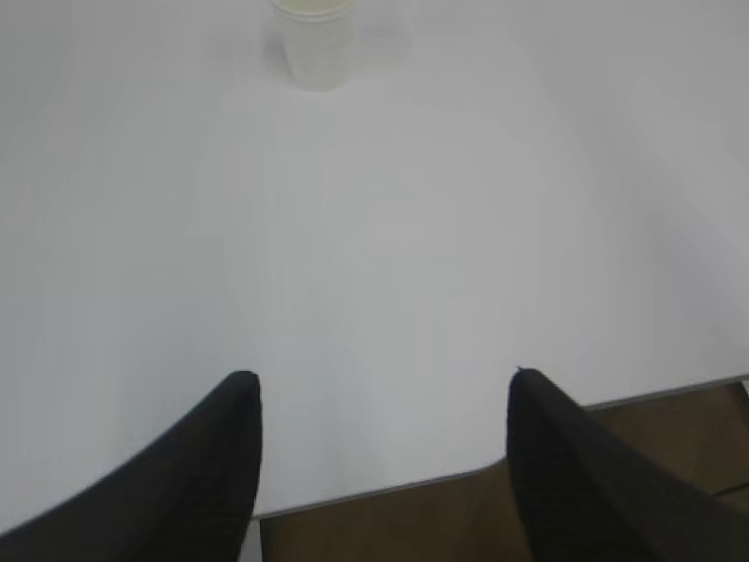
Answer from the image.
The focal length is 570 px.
[request] Moving forward 1000 mm along where it's aimed, does the hand stay short of the paper cup near (314, 45)? (Y/N)
[reply] N
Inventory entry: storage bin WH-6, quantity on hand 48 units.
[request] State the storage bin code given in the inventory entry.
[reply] The storage bin code is WH-6.
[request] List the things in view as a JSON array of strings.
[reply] ["white tabletop", "pale cup", "two dark gripper fingers", "brown surface below the table edge"]
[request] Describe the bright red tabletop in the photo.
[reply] The tabletop is white, not bright red.
[request] What left/right and up/down correction puts the paper cup near (314, 45) dead ahead of the jaws? (in millimetres)
[reply] 54 mm left and 68 mm up.
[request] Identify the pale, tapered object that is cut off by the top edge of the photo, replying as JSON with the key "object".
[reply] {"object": "cup"}
